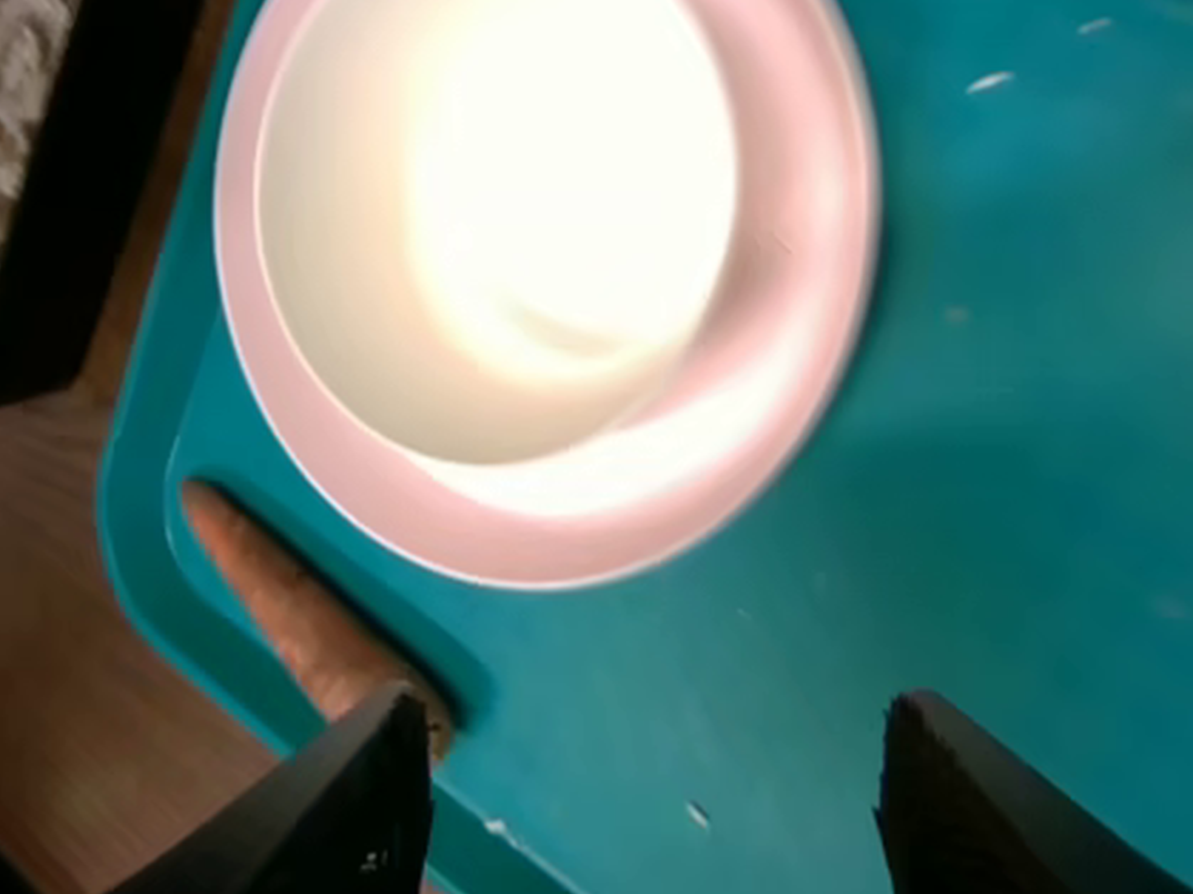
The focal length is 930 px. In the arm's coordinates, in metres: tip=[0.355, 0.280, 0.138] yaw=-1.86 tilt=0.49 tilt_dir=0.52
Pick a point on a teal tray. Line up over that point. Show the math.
Teal tray: at (1163, 513)
Going straight down, the gripper lands at: (857, 492)
Error right in the picture ≈ 0.065 m
Error up in the picture ≈ 0.000 m
Picture right, in the arm's axes = (cos(yaw), sin(yaw)) = (cos(-1.86), sin(-1.86)) = (-0.285, -0.958)
Picture up, in the arm's axes = (-sin(yaw), cos(yaw)) = (0.958, -0.285)
Move = error right · picture right + error up · picture up = 0.065 · (-0.285, -0.958) + 0.000 · (0.958, -0.285) = (-0.019, -0.062) m
Target = tip + move = (0.355, 0.280) + (-0.019, -0.062) = (0.336, 0.218) m
Distance to move = √((-0.019)² + (-0.062)²) = 0.065 m
Lined up already (within 0.02 m)? 0.065 ≥ 0.02, so no
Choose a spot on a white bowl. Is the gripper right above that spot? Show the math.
White bowl: at (499, 149)
Going straight down, the gripper lands at: (857, 492)
Error right in the picture ≈ -0.094 m
Error up in the picture ≈ 0.084 m
Picture right, in the arm's axes = (cos(yaw), sin(yaw)) = (cos(-1.86), sin(-1.86)) = (-0.285, -0.958)
Picture up, in the arm's axes = (-sin(yaw), cos(yaw)) = (0.958, -0.285)
Move = error right · picture right + error up · picture up = -0.094 · (-0.285, -0.958) + 0.084 · (0.958, -0.285) = (0.107, 0.066) m
Target = tip + move = (0.355, 0.280) + (0.107, 0.066) = (0.462, 0.346) m
Distance to move = √(0.107² + 0.066²) = 0.126 m
Lined up (within 0.02 m)? 0.126 ≥ 0.02, so no
